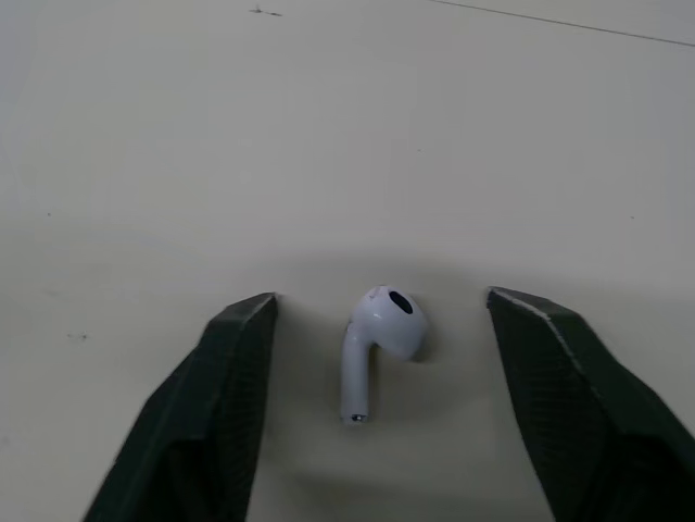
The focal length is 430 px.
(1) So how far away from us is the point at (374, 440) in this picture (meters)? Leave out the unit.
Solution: 0.090
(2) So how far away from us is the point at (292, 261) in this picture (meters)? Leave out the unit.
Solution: 0.105
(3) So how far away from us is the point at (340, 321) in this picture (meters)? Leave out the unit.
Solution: 0.099
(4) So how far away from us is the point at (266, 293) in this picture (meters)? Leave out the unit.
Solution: 0.101
